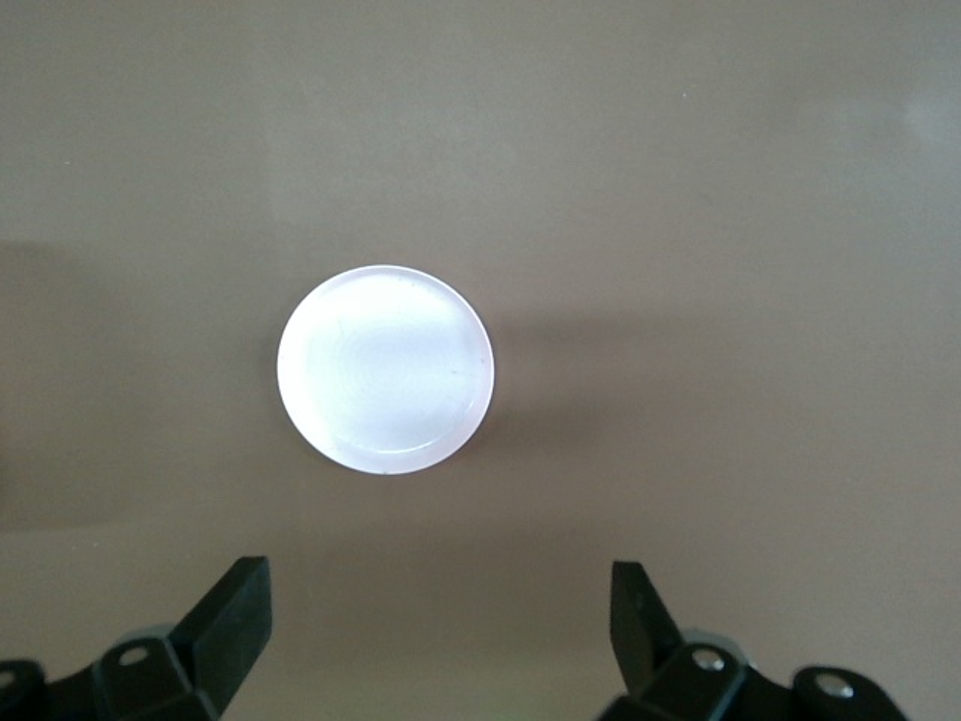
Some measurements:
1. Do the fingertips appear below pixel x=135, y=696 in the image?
no
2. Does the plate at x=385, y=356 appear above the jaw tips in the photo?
yes
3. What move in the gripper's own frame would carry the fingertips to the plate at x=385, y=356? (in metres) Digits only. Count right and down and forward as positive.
-0.073, -0.025, +0.356
